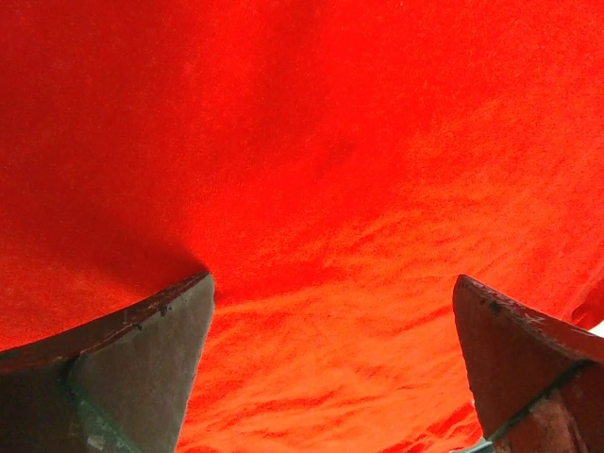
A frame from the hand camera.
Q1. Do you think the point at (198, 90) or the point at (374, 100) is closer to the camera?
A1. the point at (198, 90)

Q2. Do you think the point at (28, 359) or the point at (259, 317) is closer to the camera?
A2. the point at (28, 359)

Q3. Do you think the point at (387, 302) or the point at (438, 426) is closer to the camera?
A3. the point at (387, 302)

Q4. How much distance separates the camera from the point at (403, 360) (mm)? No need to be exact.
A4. 282 mm

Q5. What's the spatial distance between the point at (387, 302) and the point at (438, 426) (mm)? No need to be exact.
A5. 274 mm

